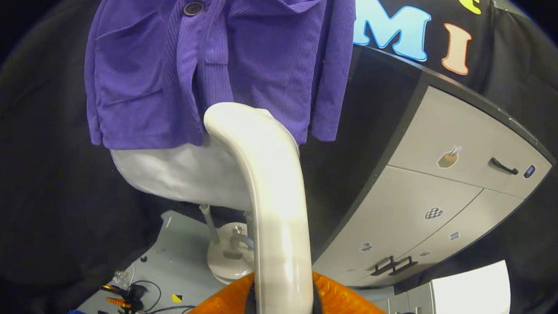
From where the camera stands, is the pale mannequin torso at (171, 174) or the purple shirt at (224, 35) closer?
the purple shirt
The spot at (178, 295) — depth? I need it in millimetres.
around 797 millimetres
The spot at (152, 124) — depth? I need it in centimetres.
around 23.3 centimetres
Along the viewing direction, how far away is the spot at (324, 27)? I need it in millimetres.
around 205 millimetres
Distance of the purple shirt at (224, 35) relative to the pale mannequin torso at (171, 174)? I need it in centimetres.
around 22.0 centimetres
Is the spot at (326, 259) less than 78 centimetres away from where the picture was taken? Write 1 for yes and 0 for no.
1
